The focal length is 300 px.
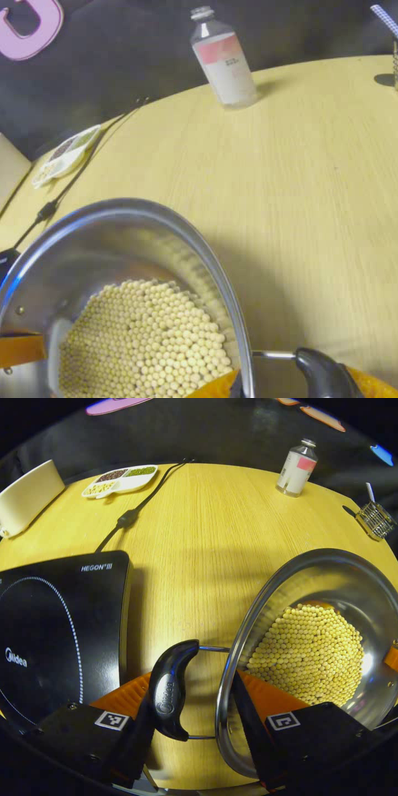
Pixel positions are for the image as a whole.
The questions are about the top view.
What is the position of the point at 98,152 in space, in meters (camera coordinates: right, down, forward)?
(-0.204, -0.110, 0.558)

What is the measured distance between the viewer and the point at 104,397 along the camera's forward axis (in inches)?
7.32

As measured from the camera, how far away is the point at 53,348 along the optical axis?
0.242m

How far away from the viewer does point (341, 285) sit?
0.564 ft

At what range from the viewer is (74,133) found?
0.743m

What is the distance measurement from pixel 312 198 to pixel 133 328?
7.81 inches

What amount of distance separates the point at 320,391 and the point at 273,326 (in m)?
0.091

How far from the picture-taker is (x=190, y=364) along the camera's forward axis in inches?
7.06

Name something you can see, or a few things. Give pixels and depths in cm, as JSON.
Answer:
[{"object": "pot", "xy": [108, 237], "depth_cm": 24.2}, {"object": "beans", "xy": [135, 347], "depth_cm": 20.8}]

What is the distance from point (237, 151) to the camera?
34.1 cm

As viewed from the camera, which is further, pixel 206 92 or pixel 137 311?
pixel 206 92

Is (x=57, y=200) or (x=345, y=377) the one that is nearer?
(x=345, y=377)

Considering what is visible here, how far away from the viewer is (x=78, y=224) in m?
0.245

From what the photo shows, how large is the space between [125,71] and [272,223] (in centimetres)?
54.8

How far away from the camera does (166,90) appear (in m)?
0.617

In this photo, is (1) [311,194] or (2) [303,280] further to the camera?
(1) [311,194]

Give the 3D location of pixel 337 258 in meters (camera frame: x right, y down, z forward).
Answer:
(0.098, 0.047, 0.188)

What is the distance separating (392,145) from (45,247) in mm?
351
